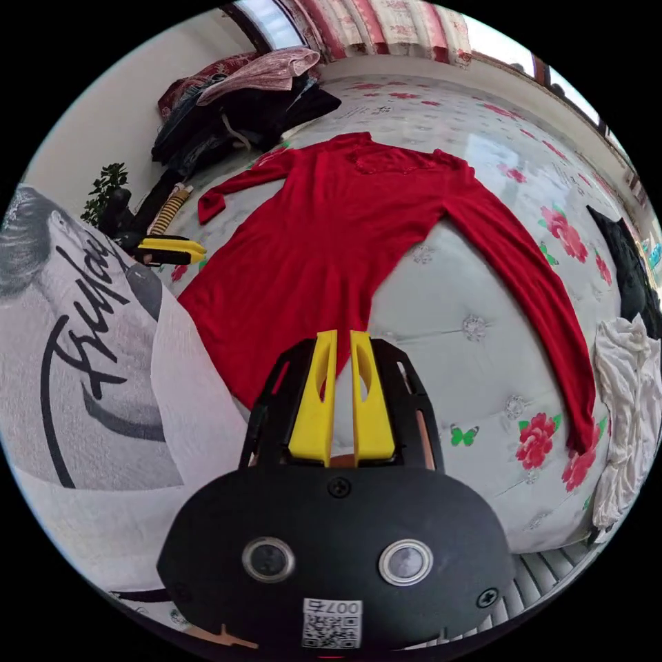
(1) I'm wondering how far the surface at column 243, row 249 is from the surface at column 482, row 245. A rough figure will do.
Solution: 57 centimeters
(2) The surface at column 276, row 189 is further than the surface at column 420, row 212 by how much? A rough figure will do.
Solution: 16 centimeters.
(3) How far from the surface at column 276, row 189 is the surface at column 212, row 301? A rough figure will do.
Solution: That's roughly 41 centimeters.
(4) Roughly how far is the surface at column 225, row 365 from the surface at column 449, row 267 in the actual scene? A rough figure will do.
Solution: Approximately 50 centimeters.
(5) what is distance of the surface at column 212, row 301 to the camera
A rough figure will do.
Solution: Somewhere near 44 centimeters.
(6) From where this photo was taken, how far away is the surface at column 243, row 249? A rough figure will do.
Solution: Maybe 45 centimeters.
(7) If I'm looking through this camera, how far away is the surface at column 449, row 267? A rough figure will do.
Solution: 32 centimeters from the camera.
